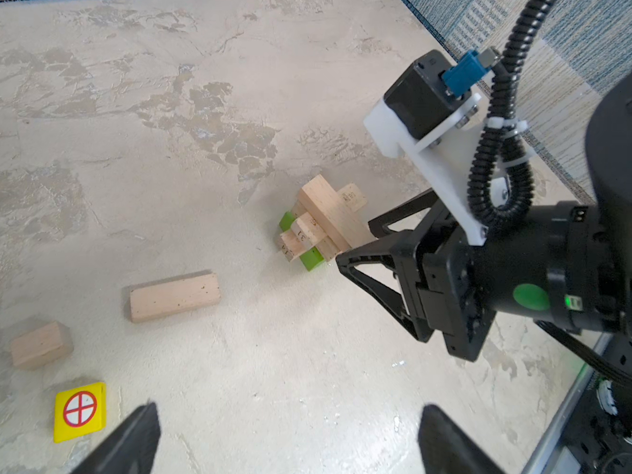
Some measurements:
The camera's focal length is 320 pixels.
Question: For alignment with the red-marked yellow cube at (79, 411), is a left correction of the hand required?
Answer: Yes

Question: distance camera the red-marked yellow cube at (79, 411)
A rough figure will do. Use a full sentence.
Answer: The photo places the red-marked yellow cube at (79, 411) at a depth of 227 mm.

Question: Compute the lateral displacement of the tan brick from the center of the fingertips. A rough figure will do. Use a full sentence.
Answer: The side-to-side move that centers the gripper on the tan brick is 99 mm to the left.

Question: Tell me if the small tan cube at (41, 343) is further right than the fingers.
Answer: No

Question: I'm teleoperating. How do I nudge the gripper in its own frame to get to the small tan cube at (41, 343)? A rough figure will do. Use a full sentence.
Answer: The fingertips will meet the small tan cube at (41, 343) after a gripper-frame move of 176 mm to the left, 98 mm down and 106 mm forward.

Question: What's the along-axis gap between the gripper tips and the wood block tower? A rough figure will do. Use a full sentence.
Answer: Looking down the gripper's axis, the fingertips are behind the wood block tower by 172 mm.

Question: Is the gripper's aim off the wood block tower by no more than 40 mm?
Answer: No

